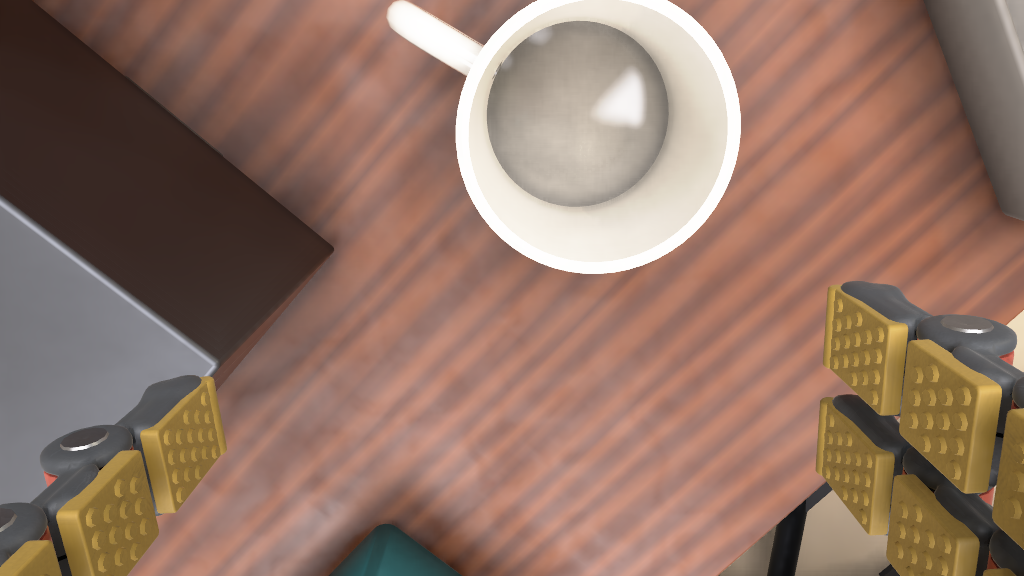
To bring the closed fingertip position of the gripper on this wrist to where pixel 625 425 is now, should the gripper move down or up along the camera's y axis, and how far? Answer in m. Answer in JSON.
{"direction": "down", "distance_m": 0.044}

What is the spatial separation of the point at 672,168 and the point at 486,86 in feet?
0.261

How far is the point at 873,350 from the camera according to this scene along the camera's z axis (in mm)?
139

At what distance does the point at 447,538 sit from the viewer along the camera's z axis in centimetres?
39.2

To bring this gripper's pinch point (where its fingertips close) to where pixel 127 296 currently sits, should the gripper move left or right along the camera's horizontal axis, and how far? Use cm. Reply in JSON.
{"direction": "left", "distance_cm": 10.8}

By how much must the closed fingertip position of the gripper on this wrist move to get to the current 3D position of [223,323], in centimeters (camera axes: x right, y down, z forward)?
(-9.0, -1.3, 6.4)

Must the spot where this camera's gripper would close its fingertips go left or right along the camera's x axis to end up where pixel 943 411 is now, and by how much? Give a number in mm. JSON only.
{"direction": "right", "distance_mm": 66}

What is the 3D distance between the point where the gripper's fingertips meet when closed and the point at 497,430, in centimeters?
21.2

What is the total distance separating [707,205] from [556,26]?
11.7 centimetres

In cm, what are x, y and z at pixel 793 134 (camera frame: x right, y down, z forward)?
(12.4, -6.7, 33.1)

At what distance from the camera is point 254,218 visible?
0.307m

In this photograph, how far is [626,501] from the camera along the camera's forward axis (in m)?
0.384

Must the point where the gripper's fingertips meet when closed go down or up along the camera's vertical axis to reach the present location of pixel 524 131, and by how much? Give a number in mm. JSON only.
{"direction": "up", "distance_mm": 91}

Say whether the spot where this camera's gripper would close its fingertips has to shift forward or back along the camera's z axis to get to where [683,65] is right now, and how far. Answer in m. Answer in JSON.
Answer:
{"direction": "forward", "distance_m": 0.102}

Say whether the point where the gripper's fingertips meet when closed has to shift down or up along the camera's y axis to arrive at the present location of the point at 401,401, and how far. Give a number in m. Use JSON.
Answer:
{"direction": "down", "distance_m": 0.032}

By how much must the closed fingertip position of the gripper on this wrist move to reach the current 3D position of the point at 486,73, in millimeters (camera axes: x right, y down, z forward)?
(-10, -95, 83)

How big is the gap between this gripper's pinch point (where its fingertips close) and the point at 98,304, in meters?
0.125

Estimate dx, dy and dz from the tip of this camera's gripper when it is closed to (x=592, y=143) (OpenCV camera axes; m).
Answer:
(0.033, -0.086, 0.160)

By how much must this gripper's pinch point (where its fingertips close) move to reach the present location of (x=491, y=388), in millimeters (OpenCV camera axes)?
(-11, 25, 200)

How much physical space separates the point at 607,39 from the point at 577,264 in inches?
4.61
